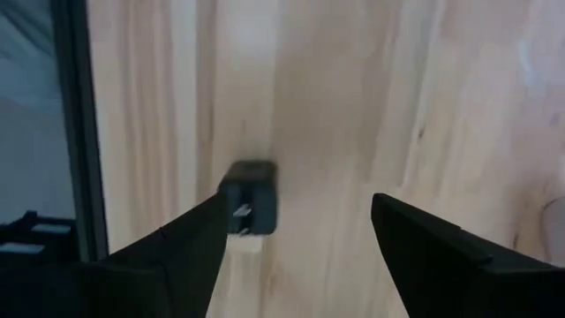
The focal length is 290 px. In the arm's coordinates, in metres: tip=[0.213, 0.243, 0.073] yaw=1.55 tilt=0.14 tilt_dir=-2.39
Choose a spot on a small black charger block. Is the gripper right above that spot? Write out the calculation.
Small black charger block: pixel (250, 209)
Spot straight below the gripper: (308, 156)
Offset right in the picture ≈ -0.031 m
Offset up in the picture ≈ -0.020 m
Picture right, in the arm's axes = (cos(yaw), sin(yaw)) = (cos(1.55), sin(1.55)) = (0.021, 1.000)
Picture up, in the arm's axes = (-sin(yaw), cos(yaw)) = (-1.000, 0.021)
Move = offset right × picture right + offset up × picture up = -0.031 × (0.021, 1.000) + (-0.020) × (-1.000, 0.021) = (0.019, -0.031) m
Goal = tip + move = (0.213, 0.243) + (0.019, -0.031) = (0.232, 0.212) m
Distance to move = √(0.019² + (-0.031)²) = 0.036 m
Lined up (within 0.02 m)? 0.036 ≥ 0.02, so no
